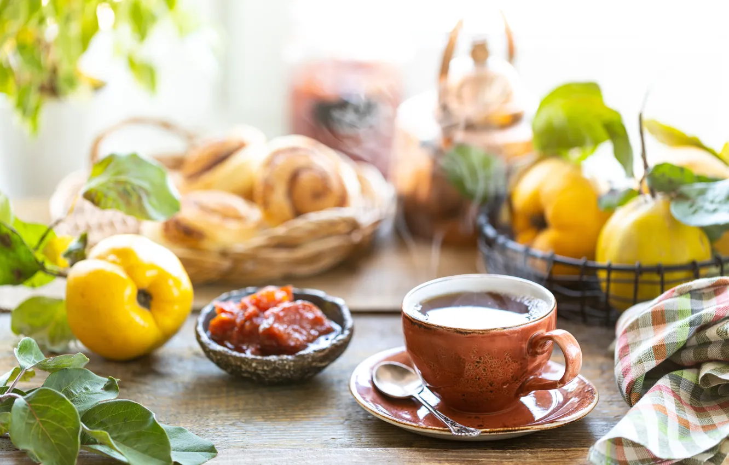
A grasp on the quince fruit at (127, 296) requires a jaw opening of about 3 inches.
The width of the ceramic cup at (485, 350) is 3 inches.
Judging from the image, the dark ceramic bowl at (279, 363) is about 4 inches long.
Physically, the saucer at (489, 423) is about 6 inches in length.
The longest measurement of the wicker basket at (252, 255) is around 11 inches.
